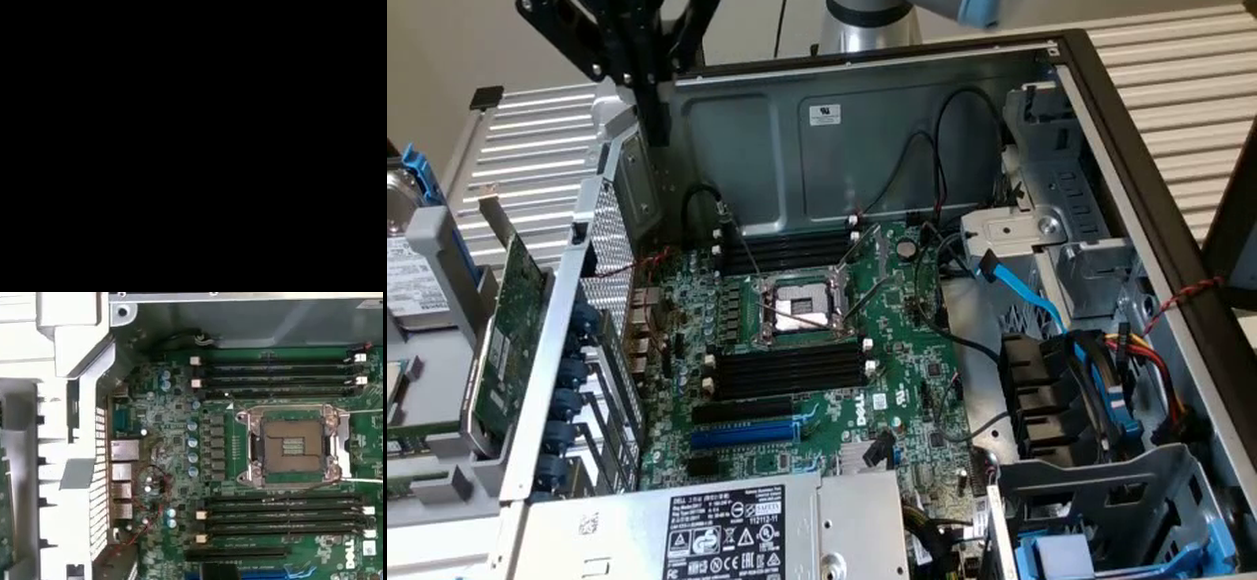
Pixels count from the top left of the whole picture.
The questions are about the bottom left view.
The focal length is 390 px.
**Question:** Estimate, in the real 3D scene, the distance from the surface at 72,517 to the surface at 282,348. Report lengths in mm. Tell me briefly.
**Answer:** Close to 246 mm.

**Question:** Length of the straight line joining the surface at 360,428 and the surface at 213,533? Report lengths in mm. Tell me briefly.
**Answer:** Close to 167 mm.

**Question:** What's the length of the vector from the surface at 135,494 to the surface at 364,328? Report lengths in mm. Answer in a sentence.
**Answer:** I'd say 240 mm.

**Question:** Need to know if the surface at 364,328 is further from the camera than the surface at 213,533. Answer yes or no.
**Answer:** no

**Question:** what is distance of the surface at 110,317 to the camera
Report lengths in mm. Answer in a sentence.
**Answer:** The depth is 213 mm.

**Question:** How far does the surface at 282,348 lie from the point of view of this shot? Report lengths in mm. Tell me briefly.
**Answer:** 360 mm.

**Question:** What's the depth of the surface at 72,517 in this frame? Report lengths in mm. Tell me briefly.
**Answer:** Close to 208 mm.

